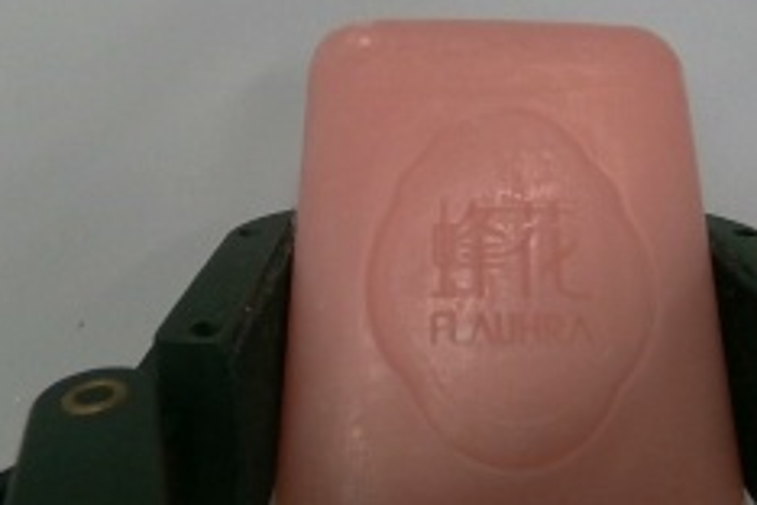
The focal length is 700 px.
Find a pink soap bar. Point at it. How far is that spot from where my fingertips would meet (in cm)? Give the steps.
Where the fingertips would meet: at (478, 263), depth ≈ 11.2 cm
Pink soap bar: at (512, 458), depth ≈ 6.8 cm
Forward = object depth - fingertip depth = 6.8 - 11.2 = -4.4 cm
Right of the fingertips ≈ -0.1 cm
Down from the fingertips ≈ 1.6 cm
Straight-line distance = sqrt(forward^2 + right^2 + down^2) = sqrt((-4.4)^2 + (-0.1)^2 + 1.6^2) = 4.7 cm
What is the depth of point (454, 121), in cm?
7.8
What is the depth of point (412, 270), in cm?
7.3
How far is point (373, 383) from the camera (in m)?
0.071
